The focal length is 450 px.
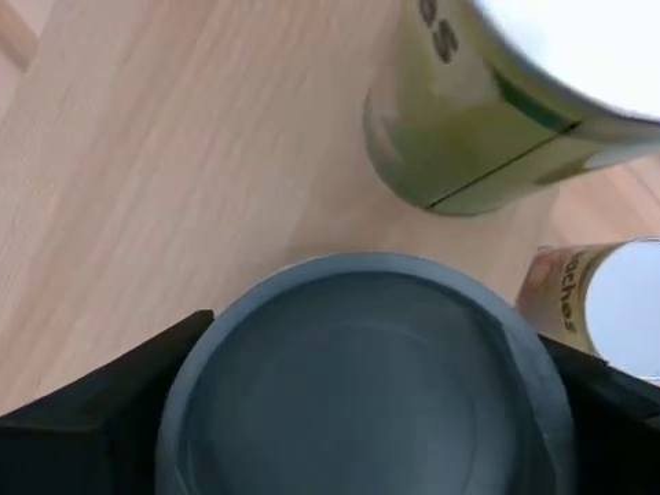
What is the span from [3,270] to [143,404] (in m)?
0.127

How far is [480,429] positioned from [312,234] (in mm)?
91

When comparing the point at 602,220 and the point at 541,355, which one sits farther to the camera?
the point at 602,220

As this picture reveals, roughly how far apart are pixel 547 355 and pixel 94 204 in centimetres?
15.0

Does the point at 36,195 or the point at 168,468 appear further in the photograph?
the point at 36,195

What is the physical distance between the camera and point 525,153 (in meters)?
0.085

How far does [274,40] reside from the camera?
0.162 m

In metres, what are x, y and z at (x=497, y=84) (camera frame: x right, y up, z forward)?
(0.026, 0.025, 0.071)

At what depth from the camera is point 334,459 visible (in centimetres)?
8.2

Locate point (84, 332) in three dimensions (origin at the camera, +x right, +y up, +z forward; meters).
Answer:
(-0.088, -0.030, 0.153)

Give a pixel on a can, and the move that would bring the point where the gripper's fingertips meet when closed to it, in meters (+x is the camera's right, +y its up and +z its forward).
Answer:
(363, 371), offset (0.002, -0.004, -0.027)

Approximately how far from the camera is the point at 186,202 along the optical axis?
0.157m

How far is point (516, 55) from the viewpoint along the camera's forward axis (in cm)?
6.3

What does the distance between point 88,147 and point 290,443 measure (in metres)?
0.133

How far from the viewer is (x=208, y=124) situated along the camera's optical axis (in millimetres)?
159

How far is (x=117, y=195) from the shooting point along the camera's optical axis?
15.6 cm

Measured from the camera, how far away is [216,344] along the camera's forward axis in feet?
0.248

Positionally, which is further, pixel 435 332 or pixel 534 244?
pixel 534 244
